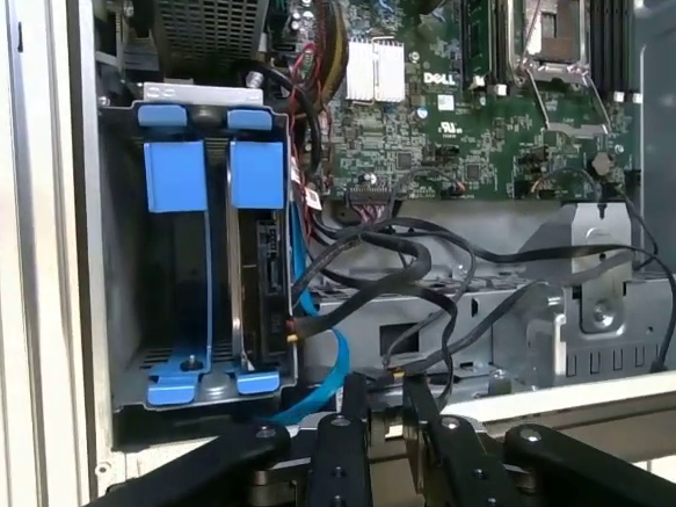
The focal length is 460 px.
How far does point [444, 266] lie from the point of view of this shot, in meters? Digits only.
0.366

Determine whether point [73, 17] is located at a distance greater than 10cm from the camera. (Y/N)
Y

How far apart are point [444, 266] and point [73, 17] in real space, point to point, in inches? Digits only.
11.3

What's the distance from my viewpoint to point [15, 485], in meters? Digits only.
0.293

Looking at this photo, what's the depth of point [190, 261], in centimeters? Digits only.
31.5

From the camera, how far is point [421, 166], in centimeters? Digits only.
34.8

